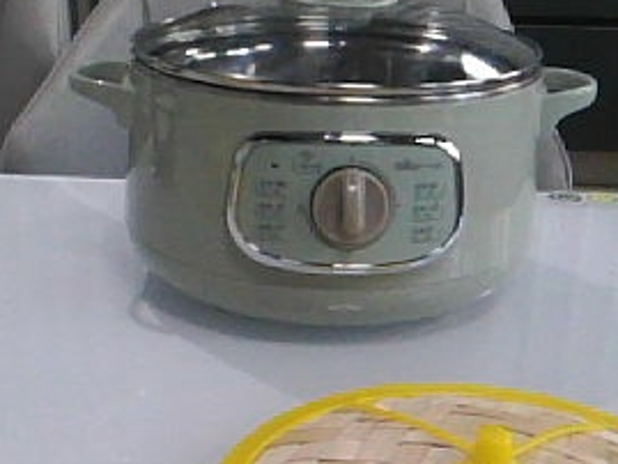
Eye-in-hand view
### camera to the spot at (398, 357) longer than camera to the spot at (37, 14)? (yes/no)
no

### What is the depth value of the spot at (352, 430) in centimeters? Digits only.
47.0

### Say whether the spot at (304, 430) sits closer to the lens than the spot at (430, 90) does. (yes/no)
yes

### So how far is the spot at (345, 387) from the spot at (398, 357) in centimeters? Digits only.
4.7

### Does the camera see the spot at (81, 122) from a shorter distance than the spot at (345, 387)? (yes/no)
no

